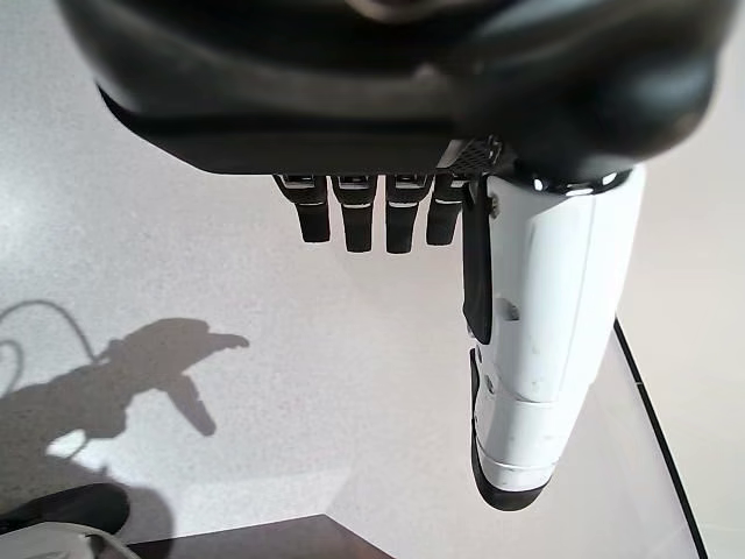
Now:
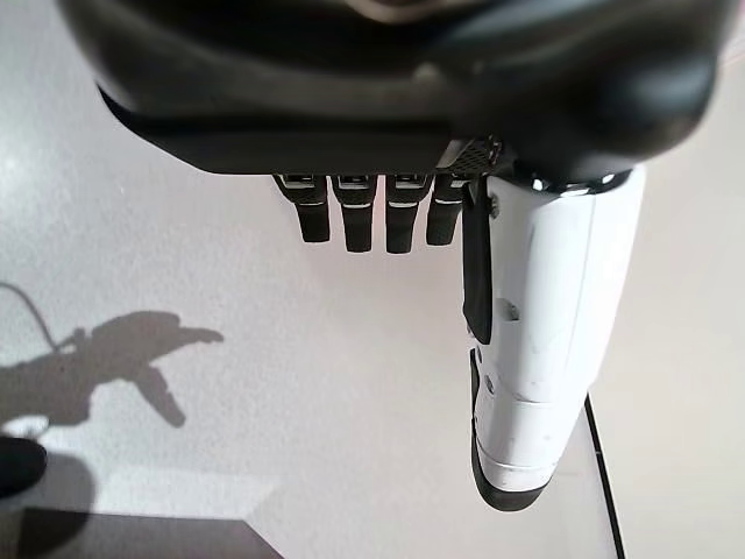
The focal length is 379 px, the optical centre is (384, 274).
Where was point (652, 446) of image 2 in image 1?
[693, 369]
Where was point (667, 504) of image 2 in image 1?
[715, 422]
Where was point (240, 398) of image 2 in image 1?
[295, 399]
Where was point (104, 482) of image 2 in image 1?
[187, 505]
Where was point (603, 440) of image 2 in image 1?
[642, 371]
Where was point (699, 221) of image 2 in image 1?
[713, 135]
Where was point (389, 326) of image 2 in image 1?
[420, 300]
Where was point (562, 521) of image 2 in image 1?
[615, 454]
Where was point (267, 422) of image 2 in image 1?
[325, 416]
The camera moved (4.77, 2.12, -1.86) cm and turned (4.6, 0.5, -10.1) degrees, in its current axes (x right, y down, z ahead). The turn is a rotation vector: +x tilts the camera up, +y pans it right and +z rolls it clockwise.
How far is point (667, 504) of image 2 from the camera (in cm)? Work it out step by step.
In image 1: (715, 422)
Lens distortion: small
With the camera's turn undone = (715, 422) rotated by (-4.6, -0.5, 10.1) degrees = (688, 515)
Disparity in x = 688 − 667 = 21 px
Pixels from centre = 688 − 384 = 304 px
Depth = (focal length × move right − pixels from centre × move ahead) ÷ disparity = (379 × 4.77 − 304 × (-1.86)) ÷ 21 = (1807.83 − (-565.44)) ÷ 21 = 2373.27 ÷ 21 = 113.0 cm
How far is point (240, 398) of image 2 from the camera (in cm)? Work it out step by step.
In image 1: (295, 399)
Lens distortion: small
With the camera's turn undone = (295, 399) rotated by (-4.6, -0.5, 10.1) degrees = (265, 415)
Disparity in x = 265 − 240 = 25 px
Pixels from centre = 265 − 384 = -119 px
Depth = (focal length × move right − pixels from centre × move ahead) ÷ disparity = (379 × 4.77 − (-119) × (-1.86)) ÷ 25 = (1807.83 − 221.34) ÷ 25 = 1586.49 ÷ 25 = 63.5 cm
